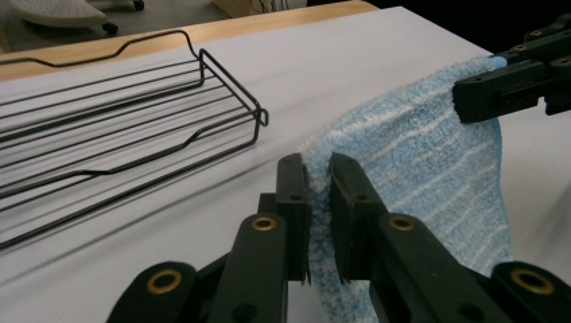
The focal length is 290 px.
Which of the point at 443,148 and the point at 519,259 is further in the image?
the point at 519,259

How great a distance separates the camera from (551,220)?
0.882 feet

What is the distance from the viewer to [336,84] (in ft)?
1.216

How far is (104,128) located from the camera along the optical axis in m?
0.267

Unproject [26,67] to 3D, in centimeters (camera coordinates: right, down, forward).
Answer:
(-30.0, -10.8, 33.5)

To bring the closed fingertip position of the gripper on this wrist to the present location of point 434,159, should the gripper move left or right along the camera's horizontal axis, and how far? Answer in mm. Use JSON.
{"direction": "right", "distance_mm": 59}

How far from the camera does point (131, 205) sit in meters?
0.219

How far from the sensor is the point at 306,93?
1.142ft

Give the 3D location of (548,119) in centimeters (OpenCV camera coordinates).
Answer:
(35.0, -5.7, 38.6)

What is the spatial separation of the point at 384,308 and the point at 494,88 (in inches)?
5.27

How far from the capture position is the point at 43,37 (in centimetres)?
140.2

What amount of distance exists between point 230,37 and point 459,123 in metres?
0.391

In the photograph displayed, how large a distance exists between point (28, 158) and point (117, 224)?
10.3cm

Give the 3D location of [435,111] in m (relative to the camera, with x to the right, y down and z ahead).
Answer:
(0.071, -0.024, 0.137)

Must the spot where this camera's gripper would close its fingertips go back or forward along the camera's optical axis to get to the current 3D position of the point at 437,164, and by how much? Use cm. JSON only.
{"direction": "forward", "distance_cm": 2.1}

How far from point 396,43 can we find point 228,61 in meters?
0.285

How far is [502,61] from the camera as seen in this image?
15.5 centimetres

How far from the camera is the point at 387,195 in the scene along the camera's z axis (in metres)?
0.120

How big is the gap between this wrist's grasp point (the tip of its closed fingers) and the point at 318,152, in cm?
1.5

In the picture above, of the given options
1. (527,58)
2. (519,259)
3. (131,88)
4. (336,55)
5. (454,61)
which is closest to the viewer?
(527,58)

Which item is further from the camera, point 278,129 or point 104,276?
point 278,129

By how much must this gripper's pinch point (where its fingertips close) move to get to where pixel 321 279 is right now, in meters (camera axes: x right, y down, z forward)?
(0.002, 0.030, -0.021)

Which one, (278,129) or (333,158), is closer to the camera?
(333,158)

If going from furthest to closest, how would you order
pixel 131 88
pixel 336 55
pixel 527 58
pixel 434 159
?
pixel 336 55, pixel 131 88, pixel 527 58, pixel 434 159

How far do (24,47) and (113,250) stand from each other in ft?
5.476

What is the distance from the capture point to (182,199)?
0.228 metres

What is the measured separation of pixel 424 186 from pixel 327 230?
2.41 inches
